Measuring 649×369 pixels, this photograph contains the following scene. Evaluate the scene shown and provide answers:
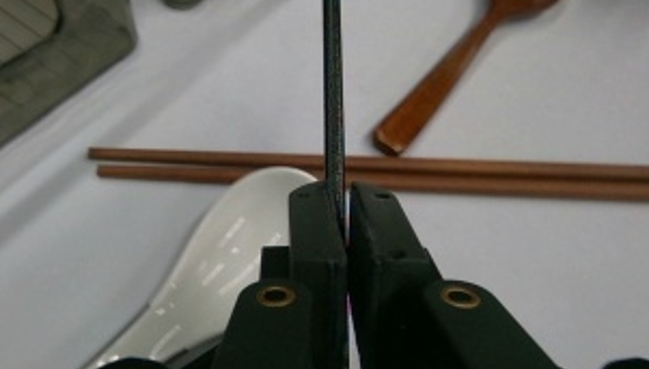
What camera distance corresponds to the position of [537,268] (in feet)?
0.622

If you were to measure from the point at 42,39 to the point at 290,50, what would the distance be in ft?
0.347

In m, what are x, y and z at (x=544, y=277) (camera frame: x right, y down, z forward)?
(0.086, 0.037, 0.188)

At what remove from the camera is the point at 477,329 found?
2.56 inches

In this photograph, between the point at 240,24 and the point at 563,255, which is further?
the point at 240,24

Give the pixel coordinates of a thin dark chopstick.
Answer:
[333, 72]

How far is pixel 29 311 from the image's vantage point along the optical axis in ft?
0.483

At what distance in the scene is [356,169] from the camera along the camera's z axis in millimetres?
192

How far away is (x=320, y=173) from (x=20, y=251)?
11.3 cm

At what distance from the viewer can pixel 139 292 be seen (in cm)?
15.7

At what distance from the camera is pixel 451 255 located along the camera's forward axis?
0.608 ft

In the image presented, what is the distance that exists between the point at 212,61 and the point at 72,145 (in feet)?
0.234

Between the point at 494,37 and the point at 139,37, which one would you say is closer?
the point at 139,37

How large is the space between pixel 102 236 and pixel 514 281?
0.512 feet

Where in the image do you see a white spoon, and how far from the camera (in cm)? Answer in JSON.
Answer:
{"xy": [208, 266], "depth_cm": 15.4}

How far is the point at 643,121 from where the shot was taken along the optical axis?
0.241 m

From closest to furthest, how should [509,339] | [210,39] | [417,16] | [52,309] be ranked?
1. [509,339]
2. [52,309]
3. [210,39]
4. [417,16]

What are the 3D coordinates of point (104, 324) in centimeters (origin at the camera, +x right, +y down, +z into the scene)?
(-7.3, 4.6, 15.0)

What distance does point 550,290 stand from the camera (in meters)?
0.186
